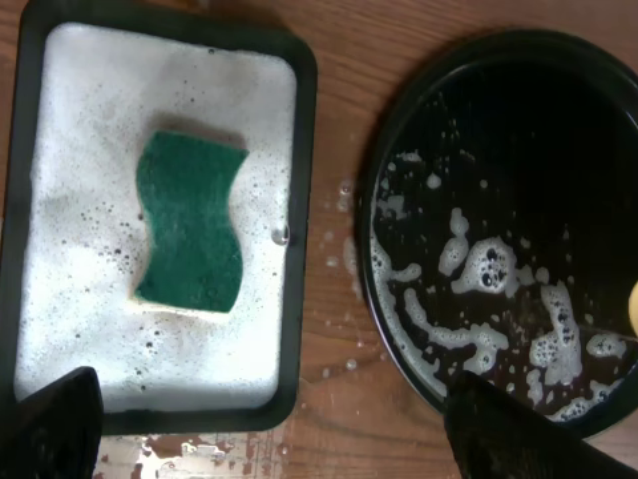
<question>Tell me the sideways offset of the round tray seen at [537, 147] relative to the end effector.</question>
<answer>23.9 centimeters to the right, more or less.</answer>
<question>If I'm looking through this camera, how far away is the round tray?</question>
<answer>Estimated at 38.8 centimeters.</answer>
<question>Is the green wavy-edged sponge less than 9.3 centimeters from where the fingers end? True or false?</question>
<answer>False.</answer>
